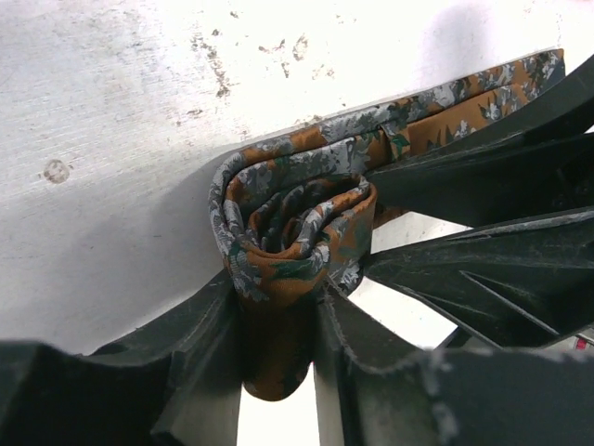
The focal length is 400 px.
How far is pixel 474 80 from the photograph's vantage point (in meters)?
0.247

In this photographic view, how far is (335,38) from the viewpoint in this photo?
170 millimetres

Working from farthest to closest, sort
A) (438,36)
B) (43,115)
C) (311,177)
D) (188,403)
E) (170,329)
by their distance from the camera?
(438,36)
(311,177)
(43,115)
(170,329)
(188,403)

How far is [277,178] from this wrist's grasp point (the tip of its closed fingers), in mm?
37

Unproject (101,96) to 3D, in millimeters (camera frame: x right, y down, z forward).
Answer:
(-58, -37, 117)

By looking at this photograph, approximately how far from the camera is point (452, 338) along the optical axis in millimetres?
370

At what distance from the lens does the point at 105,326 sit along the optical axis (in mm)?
140

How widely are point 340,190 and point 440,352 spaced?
145 millimetres

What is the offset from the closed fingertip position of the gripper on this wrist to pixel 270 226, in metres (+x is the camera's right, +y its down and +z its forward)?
(-0.002, -0.018, 0.002)

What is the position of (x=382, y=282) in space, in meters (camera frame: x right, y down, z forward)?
(0.036, 0.025, 0.171)

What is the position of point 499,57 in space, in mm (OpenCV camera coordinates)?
(135, -111, 270)

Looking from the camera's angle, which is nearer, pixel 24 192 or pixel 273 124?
pixel 24 192

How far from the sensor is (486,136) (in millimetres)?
183

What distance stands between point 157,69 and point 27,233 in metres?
0.063

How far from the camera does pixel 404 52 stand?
0.203 meters

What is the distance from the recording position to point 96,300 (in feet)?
0.442

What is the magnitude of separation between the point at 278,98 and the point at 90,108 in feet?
0.233

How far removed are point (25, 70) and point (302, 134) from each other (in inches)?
3.82

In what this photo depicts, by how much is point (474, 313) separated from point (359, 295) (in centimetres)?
7.8

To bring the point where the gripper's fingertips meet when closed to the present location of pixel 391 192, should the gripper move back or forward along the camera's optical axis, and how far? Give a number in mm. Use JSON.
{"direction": "forward", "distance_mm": 49}

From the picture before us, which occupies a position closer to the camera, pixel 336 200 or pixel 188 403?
pixel 188 403

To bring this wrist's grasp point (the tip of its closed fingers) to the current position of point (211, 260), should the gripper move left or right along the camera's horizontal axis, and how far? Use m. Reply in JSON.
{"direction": "left", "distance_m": 0.027}

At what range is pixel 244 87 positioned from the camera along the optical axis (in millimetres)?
148

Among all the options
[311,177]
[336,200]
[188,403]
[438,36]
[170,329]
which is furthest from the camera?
[438,36]

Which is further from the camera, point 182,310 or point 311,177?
point 311,177

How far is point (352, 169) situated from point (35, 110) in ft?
0.416

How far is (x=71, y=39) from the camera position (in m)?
0.108
